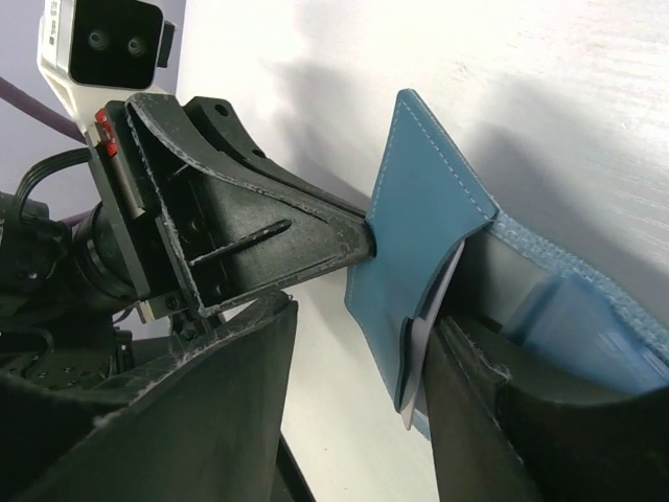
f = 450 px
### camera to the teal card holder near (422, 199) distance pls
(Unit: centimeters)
About 13.4 cm

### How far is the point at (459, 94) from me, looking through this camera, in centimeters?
About 16.8 cm

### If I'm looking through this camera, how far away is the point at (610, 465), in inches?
About 1.7 in

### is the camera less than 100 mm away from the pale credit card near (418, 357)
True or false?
False

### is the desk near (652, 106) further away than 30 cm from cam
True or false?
False

